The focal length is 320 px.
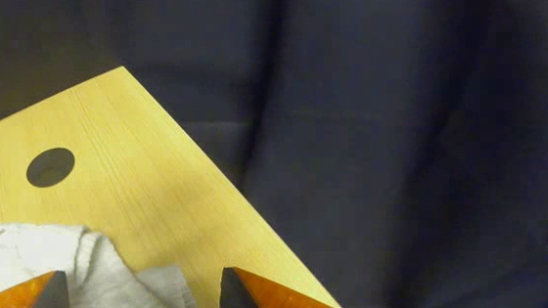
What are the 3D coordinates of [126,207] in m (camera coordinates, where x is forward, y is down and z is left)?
(0.228, 0.051, 0.115)

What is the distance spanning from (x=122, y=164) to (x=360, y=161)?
1.034 feet

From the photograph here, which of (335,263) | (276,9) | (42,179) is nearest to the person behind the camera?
(42,179)

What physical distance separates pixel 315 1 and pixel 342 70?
3.84 inches

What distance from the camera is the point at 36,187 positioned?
0.225m

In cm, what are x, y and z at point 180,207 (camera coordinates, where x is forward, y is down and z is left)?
(23.7, 4.9, 7.2)

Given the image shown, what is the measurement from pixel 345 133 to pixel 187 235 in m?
0.274

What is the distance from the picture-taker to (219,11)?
14.32 inches

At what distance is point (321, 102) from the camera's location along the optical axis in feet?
1.330

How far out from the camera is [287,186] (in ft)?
1.578

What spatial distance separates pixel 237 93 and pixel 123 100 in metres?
0.178

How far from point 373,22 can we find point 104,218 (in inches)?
14.15

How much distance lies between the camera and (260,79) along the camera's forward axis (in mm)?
440

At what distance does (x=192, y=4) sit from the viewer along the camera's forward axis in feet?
1.145

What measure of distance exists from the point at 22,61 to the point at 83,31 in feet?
0.274

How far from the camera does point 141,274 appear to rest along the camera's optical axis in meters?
0.184

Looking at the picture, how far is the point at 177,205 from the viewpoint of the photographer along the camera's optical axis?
0.779 ft

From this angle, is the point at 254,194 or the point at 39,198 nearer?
the point at 39,198

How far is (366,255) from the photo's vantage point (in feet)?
1.554

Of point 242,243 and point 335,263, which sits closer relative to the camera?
point 242,243

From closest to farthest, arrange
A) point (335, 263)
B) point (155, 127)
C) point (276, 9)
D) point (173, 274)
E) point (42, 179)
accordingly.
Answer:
point (173, 274), point (42, 179), point (155, 127), point (276, 9), point (335, 263)

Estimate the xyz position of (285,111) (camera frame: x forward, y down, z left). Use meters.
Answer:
(0.432, -0.064, -0.017)

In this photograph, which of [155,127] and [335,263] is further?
[335,263]
